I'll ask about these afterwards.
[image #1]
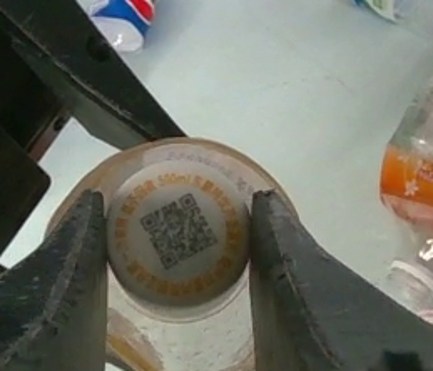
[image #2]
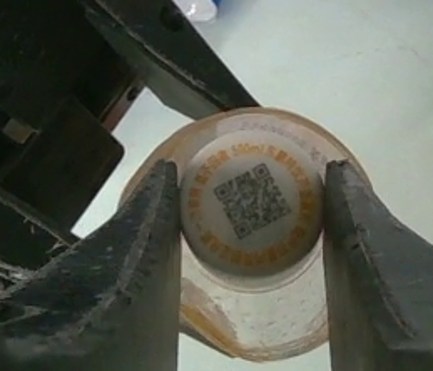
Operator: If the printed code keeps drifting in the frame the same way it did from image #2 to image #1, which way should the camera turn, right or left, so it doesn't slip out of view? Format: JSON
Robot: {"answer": "left"}
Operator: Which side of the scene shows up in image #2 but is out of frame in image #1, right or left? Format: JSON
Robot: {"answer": "left"}
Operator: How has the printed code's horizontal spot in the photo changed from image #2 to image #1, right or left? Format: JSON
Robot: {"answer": "left"}
